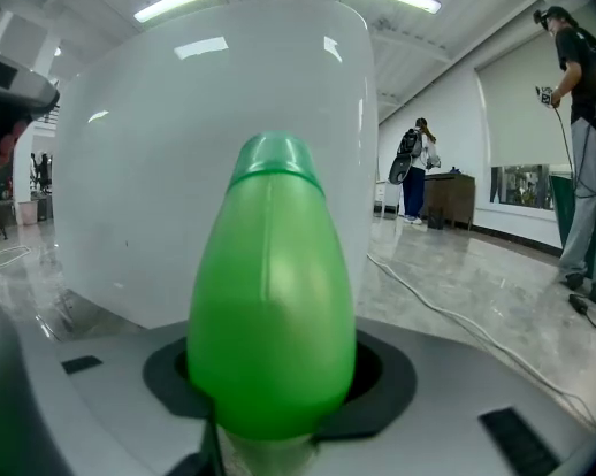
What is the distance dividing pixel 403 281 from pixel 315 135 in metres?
0.559

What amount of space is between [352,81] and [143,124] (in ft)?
1.096

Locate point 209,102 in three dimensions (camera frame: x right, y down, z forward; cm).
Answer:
(-12.1, -19.2, 18.6)

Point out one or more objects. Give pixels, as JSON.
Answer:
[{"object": "bottle", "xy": [273, 305]}]

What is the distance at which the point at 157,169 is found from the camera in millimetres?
201

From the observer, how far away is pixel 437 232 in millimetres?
1717

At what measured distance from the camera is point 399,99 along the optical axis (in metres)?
3.221

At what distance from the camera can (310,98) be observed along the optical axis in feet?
0.631

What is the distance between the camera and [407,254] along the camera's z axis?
88.6 cm

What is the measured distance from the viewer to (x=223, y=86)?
0.595 ft

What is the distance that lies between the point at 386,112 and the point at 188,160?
561.3 centimetres

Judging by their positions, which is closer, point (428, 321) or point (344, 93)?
point (344, 93)

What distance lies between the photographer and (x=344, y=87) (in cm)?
19.0

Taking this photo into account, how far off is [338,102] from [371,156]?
0.086m

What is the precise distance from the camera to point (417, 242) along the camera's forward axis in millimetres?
1207

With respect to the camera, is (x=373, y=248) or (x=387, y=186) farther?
(x=387, y=186)

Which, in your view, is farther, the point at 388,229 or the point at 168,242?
the point at 388,229

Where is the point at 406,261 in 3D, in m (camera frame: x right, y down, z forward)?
(0.517, 0.116, 0.773)
